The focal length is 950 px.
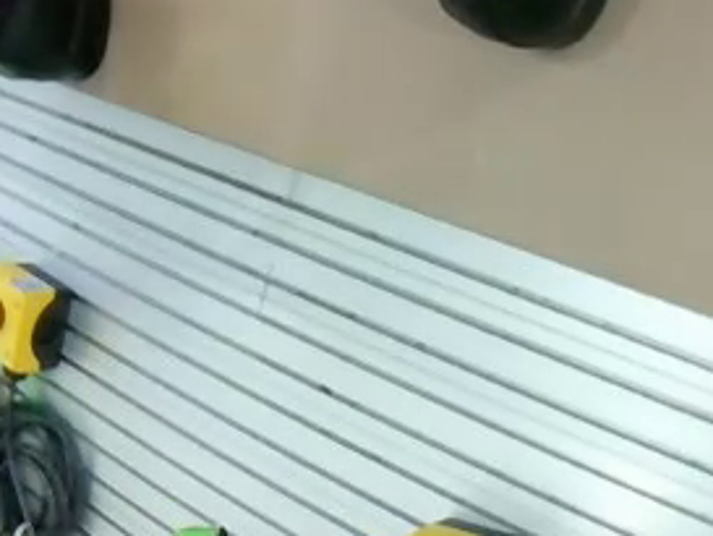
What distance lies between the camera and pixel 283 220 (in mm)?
715

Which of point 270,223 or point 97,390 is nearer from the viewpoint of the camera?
point 270,223

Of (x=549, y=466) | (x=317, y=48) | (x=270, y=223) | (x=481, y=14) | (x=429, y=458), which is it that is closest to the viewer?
(x=481, y=14)

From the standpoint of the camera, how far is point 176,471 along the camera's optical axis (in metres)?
0.793

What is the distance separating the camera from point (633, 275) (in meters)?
0.430

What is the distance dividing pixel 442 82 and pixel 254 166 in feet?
0.902

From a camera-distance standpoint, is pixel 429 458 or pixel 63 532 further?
pixel 63 532

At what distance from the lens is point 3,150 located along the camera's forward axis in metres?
0.917

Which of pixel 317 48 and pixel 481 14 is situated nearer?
pixel 481 14

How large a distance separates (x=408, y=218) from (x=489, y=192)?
0.607 ft

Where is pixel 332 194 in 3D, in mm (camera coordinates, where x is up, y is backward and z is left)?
(53, -688, 17)

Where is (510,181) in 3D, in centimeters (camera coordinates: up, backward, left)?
(4.2, -46.3, -7.5)

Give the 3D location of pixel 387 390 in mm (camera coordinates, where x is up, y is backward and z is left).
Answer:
(-86, -668, -21)

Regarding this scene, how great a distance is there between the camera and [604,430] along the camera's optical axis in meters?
0.578

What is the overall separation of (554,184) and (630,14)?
0.089m

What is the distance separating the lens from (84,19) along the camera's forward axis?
1.961 feet

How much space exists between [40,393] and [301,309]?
1.105 feet

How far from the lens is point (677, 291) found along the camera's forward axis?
16.44 inches

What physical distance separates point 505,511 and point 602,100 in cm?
30.4

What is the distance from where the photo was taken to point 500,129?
0.466 metres

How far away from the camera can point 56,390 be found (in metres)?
0.880

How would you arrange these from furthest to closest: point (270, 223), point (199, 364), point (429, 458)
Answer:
point (199, 364) → point (270, 223) → point (429, 458)

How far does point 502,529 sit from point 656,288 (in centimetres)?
26.0
